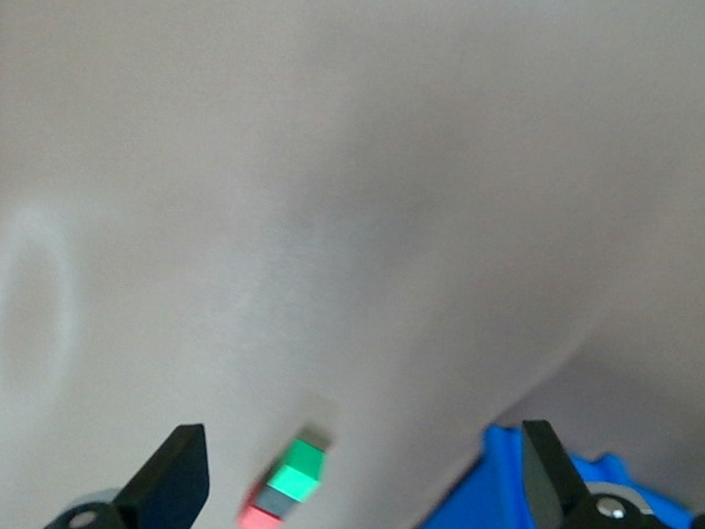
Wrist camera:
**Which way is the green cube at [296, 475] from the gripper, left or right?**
left

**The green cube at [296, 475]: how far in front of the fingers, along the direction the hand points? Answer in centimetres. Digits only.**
32

